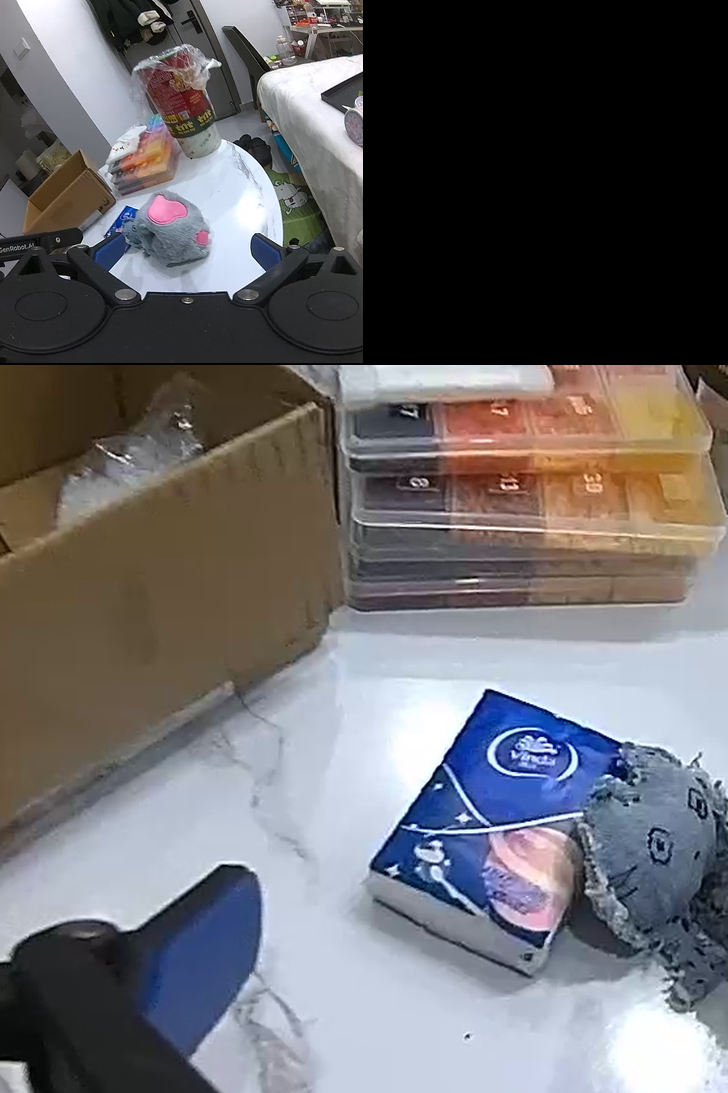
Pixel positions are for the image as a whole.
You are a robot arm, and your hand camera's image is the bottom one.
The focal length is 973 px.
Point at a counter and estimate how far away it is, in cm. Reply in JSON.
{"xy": [627, 615], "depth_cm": 35.7}
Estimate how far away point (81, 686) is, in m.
0.245
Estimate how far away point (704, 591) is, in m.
0.370
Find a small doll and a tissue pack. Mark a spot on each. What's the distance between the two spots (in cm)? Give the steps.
Small doll: at (651, 848), depth: about 25.6 cm
Tissue pack: at (488, 823), depth: about 26.4 cm
Offset in the image plane: about 4.4 cm
Depth offset = 26.4 - 25.6 = 0.8 cm
Total distance = sqrt(offset in the image plane^2 + depth offset^2) = sqrt(4.4^2 + 0.8^2) = 4.5 cm
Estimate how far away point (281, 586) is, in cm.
28.2
